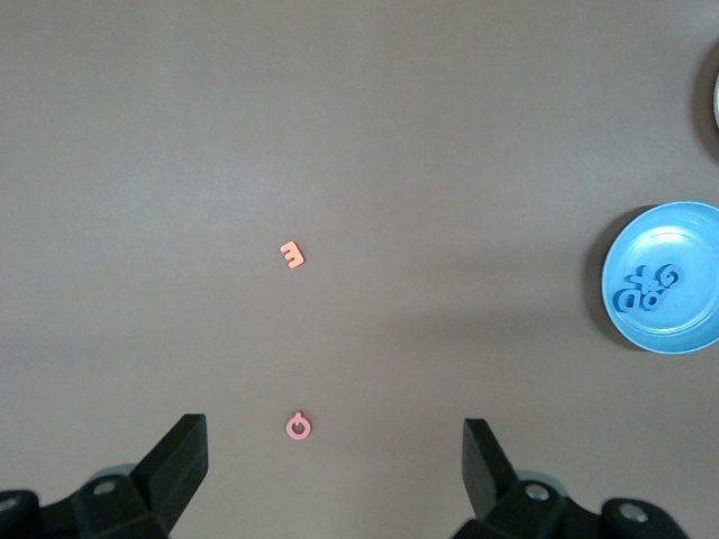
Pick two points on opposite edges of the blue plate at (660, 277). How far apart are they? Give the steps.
Actual size ≈ 19.3 cm
Edges: (660, 206), (660, 352)
Size in the image = 352 − 206 = 146 px
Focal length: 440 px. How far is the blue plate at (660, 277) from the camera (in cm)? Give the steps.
Depth = focal length × actual size ÷ size in the image = 440 × 19.3 ÷ 146 = 58.2 cm
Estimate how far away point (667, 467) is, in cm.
61.2
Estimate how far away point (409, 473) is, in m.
0.61
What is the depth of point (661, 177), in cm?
56.9
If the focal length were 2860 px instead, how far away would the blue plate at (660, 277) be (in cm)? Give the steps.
Depth = focal length × actual size ÷ size in the image = 2860 × 19.3 ÷ 146 = 378.1 cm
